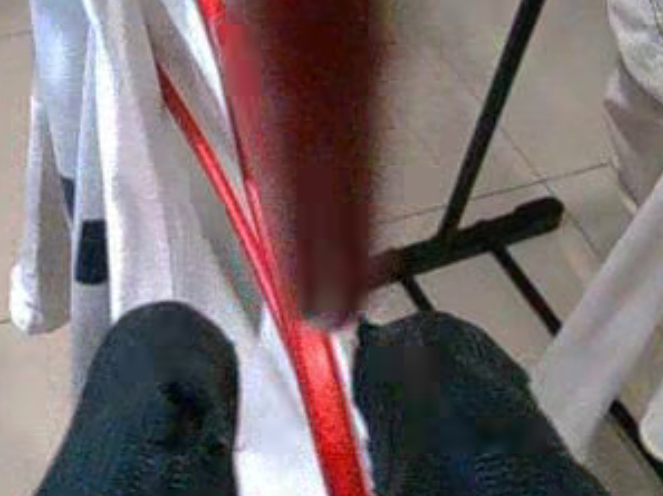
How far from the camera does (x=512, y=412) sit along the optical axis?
77 mm

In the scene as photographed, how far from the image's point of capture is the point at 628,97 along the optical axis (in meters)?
0.73

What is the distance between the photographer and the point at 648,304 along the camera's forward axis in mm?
726

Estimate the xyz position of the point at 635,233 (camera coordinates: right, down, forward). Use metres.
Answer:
(0.225, -0.011, 0.709)

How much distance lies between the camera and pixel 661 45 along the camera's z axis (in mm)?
644

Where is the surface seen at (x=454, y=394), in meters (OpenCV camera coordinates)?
(0.010, 0.012, 0.077)

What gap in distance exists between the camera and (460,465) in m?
0.07

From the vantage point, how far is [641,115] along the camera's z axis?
730mm

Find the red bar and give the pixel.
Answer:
(331, 434)

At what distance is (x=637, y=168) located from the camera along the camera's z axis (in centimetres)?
79.2

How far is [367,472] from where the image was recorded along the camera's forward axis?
0.09 m
